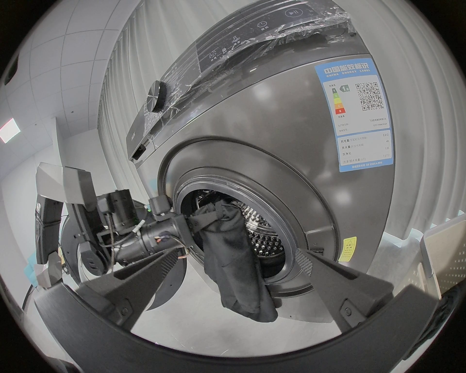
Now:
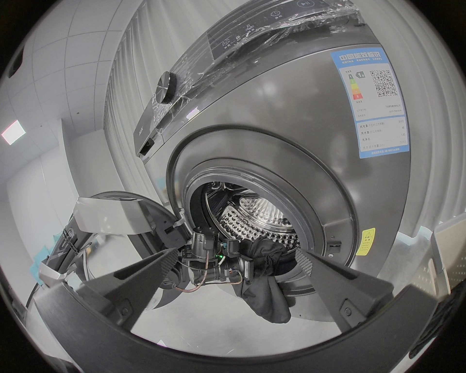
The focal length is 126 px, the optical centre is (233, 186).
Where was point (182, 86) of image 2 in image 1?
[171, 96]
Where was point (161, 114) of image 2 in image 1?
[152, 122]
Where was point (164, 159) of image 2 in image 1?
[156, 165]
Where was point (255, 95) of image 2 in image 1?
[239, 109]
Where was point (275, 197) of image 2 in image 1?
[259, 206]
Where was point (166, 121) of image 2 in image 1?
[157, 129]
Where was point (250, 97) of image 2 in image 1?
[235, 111]
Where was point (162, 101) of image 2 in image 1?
[152, 110]
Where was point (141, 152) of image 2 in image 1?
[134, 157]
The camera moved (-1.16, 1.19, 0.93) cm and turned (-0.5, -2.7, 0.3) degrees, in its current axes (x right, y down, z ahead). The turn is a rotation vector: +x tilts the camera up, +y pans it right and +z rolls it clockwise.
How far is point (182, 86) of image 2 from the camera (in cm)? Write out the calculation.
Same point in image 1: (171, 96)
Lens distortion: too large to triangulate
Depth by eye: about 15.7 cm
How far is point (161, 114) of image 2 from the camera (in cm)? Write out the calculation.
Same point in image 1: (152, 122)
Lens distortion: too large to triangulate
Depth by eye: about 20.8 cm
